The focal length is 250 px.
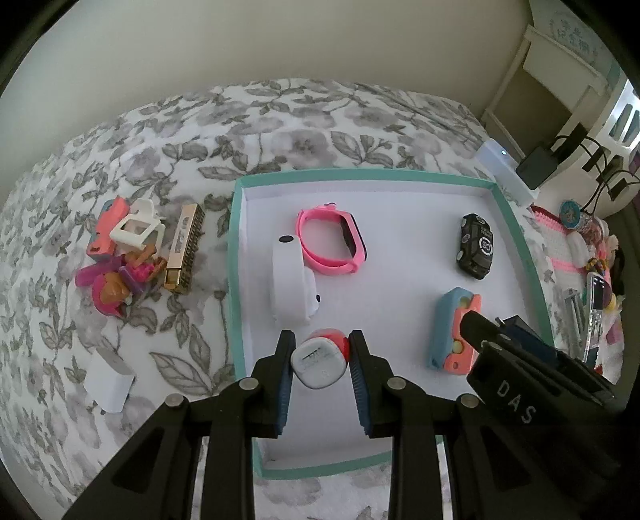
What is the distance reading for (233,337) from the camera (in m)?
0.151

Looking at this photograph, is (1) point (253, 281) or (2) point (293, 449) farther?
(1) point (253, 281)

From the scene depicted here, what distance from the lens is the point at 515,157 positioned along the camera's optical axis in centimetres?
33.8

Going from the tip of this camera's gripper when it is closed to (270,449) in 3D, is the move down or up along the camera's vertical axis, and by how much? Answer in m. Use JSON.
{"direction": "down", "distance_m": 0.095}

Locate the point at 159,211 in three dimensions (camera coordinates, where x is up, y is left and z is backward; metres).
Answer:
(0.067, 0.167, -0.212)

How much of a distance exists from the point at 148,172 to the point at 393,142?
309 millimetres

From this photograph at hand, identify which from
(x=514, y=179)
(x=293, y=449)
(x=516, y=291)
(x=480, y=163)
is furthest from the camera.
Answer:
(x=480, y=163)

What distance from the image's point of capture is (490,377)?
70 millimetres

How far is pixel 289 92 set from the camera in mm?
303

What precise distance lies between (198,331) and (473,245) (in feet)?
0.827

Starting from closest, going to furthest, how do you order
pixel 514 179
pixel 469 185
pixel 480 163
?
pixel 469 185 < pixel 514 179 < pixel 480 163

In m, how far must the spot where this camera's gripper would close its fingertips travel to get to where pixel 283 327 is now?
0.058

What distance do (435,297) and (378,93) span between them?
350mm

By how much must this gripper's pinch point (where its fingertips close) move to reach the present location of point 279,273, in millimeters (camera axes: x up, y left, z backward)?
(36, 24, -16)

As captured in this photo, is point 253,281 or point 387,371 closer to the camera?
point 387,371

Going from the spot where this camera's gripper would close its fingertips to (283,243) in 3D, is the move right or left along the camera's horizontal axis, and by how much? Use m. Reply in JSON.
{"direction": "left", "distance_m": 0.024}

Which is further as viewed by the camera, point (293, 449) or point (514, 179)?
point (514, 179)

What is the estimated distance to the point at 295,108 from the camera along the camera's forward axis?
28.4cm

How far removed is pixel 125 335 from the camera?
0.167m

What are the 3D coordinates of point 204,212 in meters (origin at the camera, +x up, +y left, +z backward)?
(0.061, 0.111, -0.215)

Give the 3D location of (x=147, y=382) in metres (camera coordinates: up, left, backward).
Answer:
(-0.090, 0.145, -0.155)

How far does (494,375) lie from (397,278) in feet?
0.454

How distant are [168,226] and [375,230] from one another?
200mm

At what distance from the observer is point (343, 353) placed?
9.9 cm

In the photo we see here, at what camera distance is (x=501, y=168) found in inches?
10.39

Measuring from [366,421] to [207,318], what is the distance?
154 millimetres

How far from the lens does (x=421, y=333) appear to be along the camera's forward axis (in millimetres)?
186
